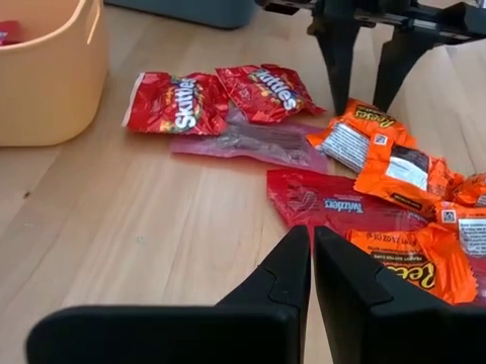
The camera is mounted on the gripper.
Query: Sweeping your gaze from the left side of the picture, which of the pale pink-mauve packet near (275, 145) or the red candy packet near (178, 104) would you notice earlier?
A: the red candy packet B: the pale pink-mauve packet
Result: A
Query: Would a gripper moving from the red candy packet near (178, 104) to the pale pink-mauve packet near (275, 145) need to go rightward in the frame?
A: yes B: no
Result: A
